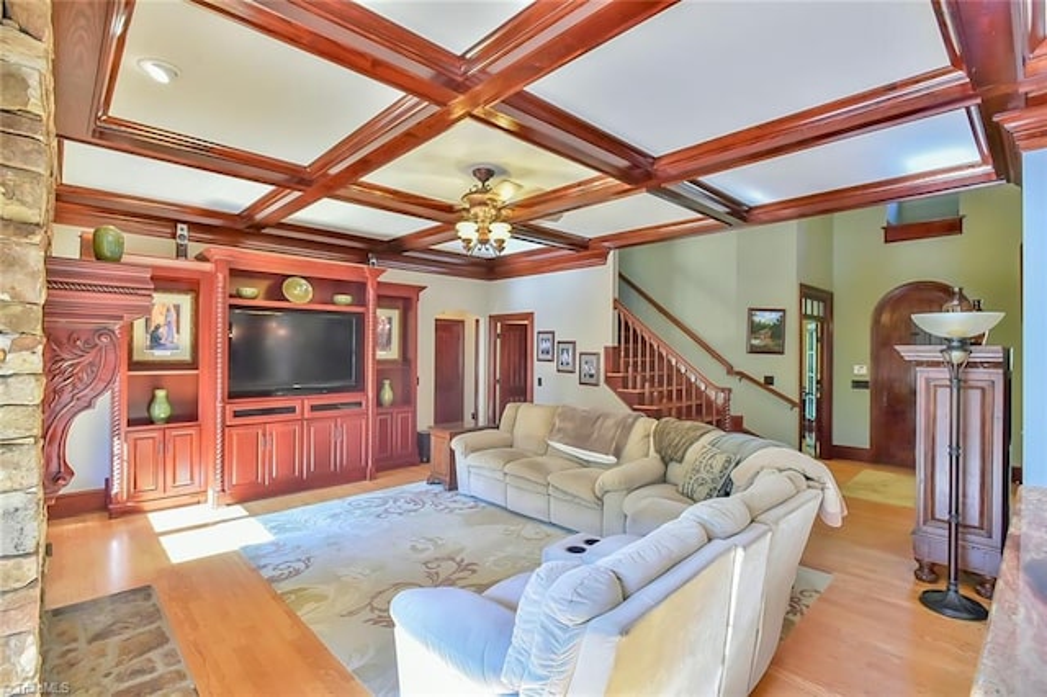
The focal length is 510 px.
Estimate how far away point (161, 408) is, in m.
4.789
